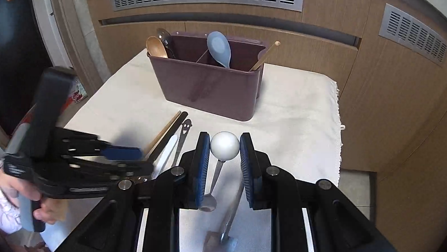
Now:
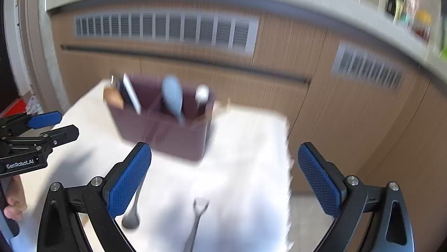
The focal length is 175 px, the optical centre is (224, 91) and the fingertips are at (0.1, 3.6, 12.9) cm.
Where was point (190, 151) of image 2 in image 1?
[240, 107]
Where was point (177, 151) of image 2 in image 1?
[226, 110]
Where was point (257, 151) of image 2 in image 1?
[309, 110]
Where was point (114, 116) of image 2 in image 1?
[159, 73]
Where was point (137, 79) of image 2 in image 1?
[182, 35]
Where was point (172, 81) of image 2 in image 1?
[218, 34]
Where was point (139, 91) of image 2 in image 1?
[184, 46]
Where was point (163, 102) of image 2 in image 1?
[210, 55]
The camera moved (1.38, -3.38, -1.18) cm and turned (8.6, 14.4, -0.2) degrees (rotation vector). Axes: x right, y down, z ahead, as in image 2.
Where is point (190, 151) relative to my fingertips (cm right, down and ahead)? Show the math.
Match in image 1: (240, 107)
Lens distortion: too large to triangulate
Estimated depth ≈ 27.1 cm
Right of the camera ≈ -5.6 cm
Down from the camera ≈ 9.7 cm
From the fingertips = (right, down, depth) - fingertips = (-5.6, 9.7, 27.1) - (0.1, 3.6, 12.9) = (-5.7, 6.1, 14.2) cm
If I closed now, would that point be between the fingertips? no
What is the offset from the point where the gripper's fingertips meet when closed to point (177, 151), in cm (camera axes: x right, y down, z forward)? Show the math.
Match in image 1: (226, 110)
Lens distortion: too large to triangulate
Estimated depth ≈ 27.7 cm
Right of the camera ≈ -8.0 cm
Down from the camera ≈ 10.1 cm
From the fingertips = (right, down, depth) - fingertips = (-8.0, 10.1, 27.7) - (0.1, 3.6, 12.9) = (-8.1, 6.5, 14.8) cm
If I closed now, would that point be between the fingertips? no
